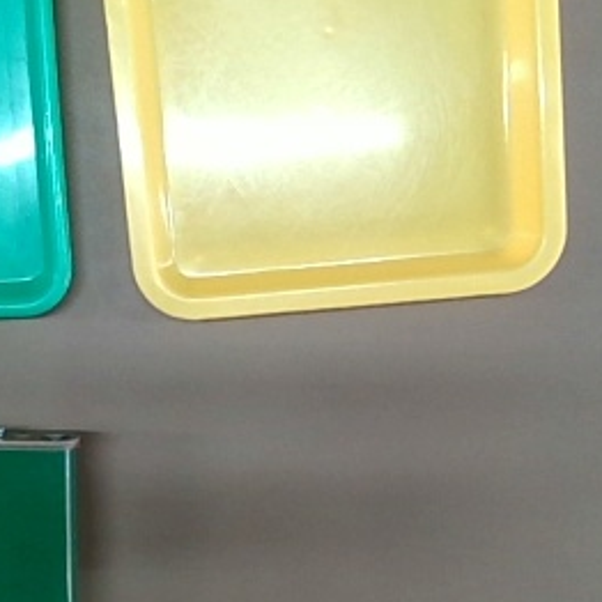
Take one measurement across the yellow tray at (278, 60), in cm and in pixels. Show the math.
True size ≈ 26.4 cm
Opposite edges: (113, 66), (556, 50)
Size in pixels = sqrt((556 - 113)^2 + (66 - 50)^2) = 443 px
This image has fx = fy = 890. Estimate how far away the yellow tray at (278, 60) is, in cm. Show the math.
Distance = focal length * true size / size in pixels = 890 * 26.4 / 443 = 53.0 cm
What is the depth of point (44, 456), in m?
0.519
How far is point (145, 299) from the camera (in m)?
0.571
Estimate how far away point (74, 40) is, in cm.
54.8
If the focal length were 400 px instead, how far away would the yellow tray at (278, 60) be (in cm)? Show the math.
Distance = focal length * true size / size in pixels = 400 * 26.4 / 443 = 23.8 cm
